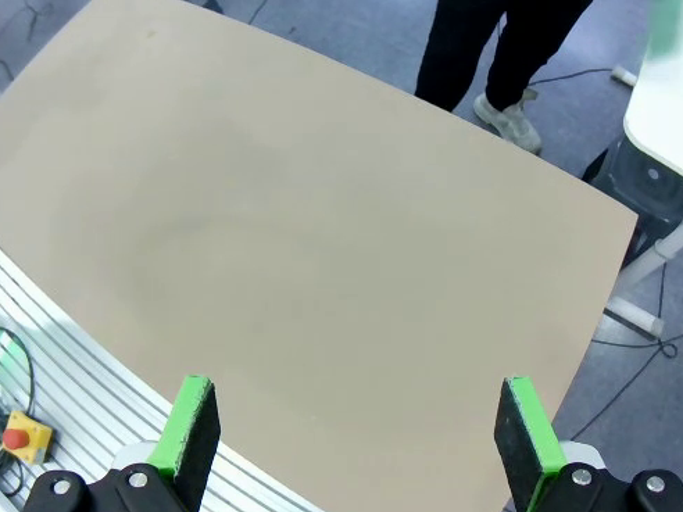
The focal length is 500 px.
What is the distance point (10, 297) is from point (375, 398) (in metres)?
0.76

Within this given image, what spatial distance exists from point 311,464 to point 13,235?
2.085 ft

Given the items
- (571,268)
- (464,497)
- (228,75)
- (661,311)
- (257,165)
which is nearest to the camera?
(464,497)

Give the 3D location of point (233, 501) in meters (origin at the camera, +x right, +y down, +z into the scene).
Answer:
(-0.173, 0.390, 0.721)

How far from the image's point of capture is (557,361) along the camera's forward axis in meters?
0.63

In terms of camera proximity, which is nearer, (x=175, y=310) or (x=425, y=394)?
(x=425, y=394)

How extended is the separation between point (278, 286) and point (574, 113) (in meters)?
1.60

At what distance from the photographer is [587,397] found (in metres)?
1.43

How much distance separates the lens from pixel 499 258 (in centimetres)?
68.3

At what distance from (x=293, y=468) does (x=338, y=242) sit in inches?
12.42

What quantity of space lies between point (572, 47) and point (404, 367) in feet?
6.19

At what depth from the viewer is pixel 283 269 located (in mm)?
700

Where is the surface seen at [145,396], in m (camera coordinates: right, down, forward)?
(-0.335, 0.239, 0.788)

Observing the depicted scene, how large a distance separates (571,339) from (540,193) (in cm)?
22.4

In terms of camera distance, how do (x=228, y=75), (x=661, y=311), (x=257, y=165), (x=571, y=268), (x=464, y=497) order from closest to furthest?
(x=464, y=497) < (x=571, y=268) < (x=257, y=165) < (x=228, y=75) < (x=661, y=311)

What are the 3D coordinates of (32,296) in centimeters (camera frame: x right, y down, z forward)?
(-61.2, 8.3, 86.3)

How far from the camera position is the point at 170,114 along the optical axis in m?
0.81

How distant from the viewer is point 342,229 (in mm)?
714

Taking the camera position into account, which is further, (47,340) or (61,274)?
(47,340)

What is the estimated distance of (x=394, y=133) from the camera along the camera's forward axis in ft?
2.51

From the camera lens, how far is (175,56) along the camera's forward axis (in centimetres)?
85.8

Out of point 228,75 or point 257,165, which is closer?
point 257,165

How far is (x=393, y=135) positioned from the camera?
0.76 meters
